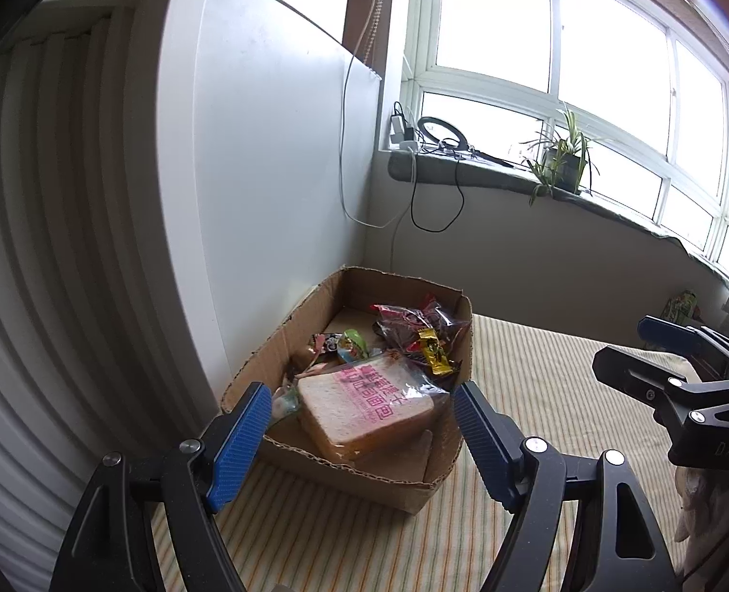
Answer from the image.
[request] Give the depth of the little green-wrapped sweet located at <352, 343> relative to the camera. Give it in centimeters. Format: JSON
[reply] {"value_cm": 31.1}
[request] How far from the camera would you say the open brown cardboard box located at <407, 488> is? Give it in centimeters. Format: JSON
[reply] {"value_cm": 14.9}
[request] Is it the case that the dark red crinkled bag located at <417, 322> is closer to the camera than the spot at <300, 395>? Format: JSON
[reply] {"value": false}
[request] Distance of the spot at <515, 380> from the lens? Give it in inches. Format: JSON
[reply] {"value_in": 12.3}
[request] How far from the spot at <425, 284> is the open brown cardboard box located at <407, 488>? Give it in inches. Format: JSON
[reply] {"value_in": 10.2}
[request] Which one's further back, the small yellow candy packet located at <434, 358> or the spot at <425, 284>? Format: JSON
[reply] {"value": "spot at <425, 284>"}
